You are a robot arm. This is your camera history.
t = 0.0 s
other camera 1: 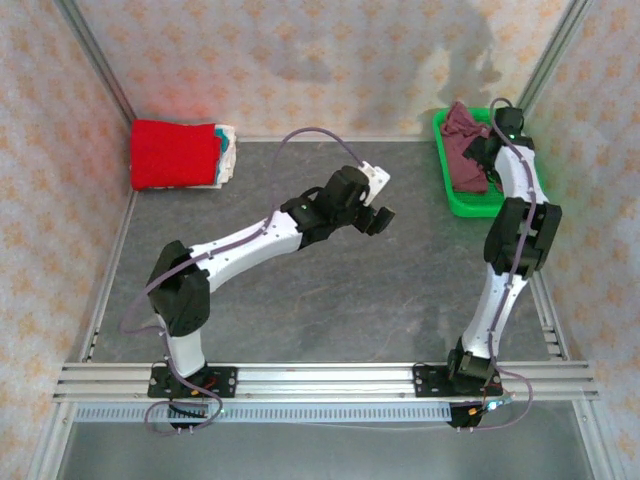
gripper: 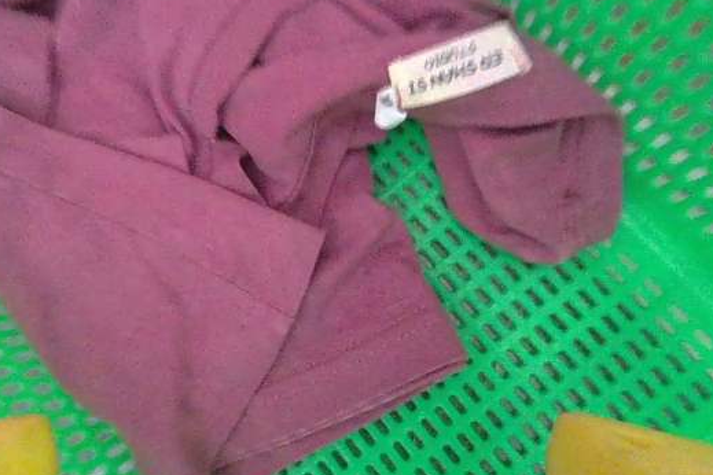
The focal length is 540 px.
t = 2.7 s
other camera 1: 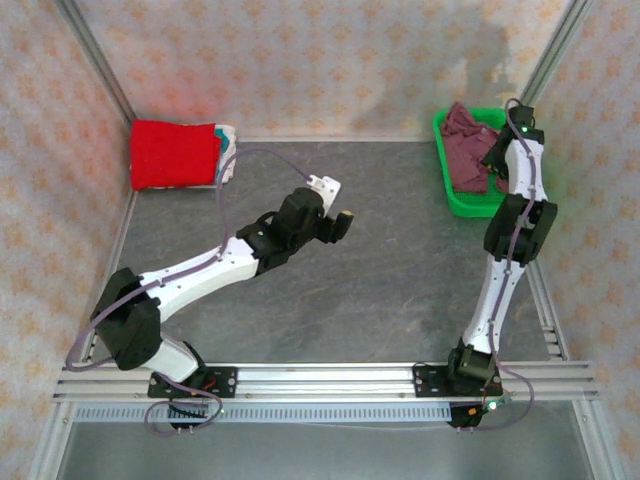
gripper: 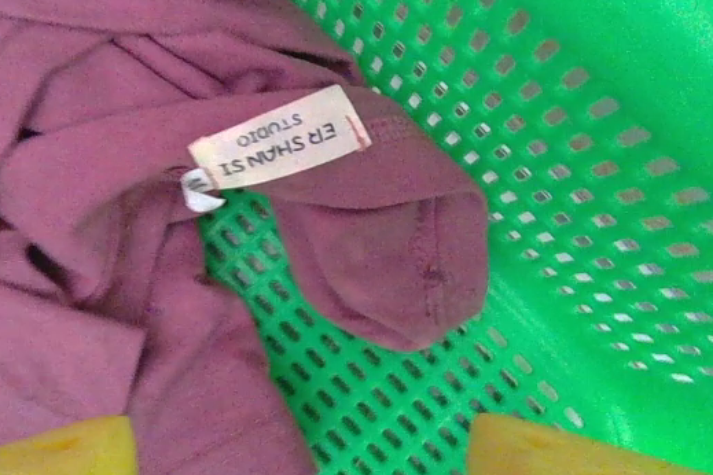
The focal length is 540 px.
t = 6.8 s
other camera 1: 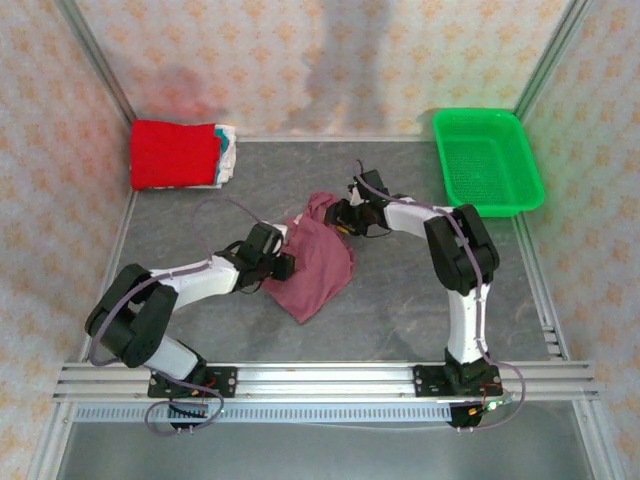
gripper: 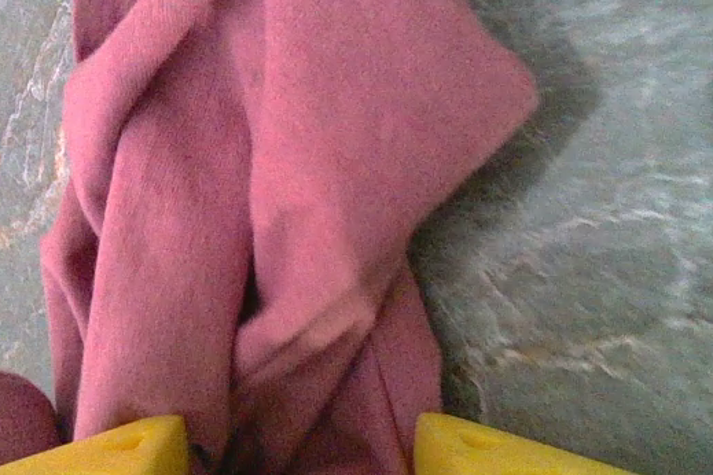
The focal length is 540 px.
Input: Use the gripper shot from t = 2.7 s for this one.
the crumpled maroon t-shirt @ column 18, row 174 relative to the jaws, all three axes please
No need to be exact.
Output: 7 centimetres left, 3 centimetres up and 6 centimetres forward, gripper frame.
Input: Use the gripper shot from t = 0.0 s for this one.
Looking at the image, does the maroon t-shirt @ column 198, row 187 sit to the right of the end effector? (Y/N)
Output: N
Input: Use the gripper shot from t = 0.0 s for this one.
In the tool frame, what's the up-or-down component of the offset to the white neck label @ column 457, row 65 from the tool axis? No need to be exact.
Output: Move 5 centimetres up.
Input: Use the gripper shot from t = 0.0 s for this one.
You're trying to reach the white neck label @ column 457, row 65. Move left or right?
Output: Right, I think.
